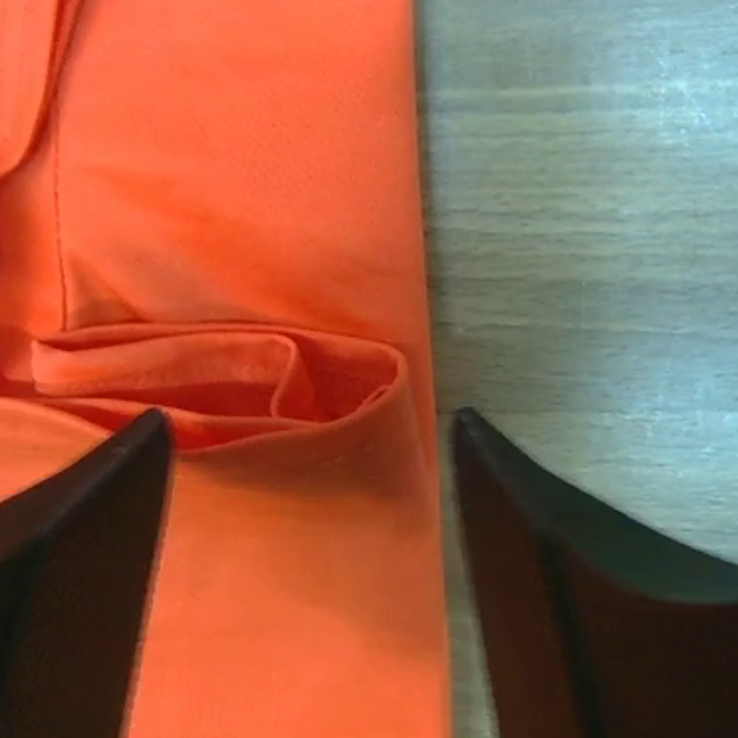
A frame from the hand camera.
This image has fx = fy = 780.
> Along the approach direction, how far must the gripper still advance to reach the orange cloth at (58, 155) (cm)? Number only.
6.8
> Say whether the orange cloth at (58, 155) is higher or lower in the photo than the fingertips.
higher
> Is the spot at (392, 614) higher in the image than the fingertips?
no
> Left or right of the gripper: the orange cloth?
left
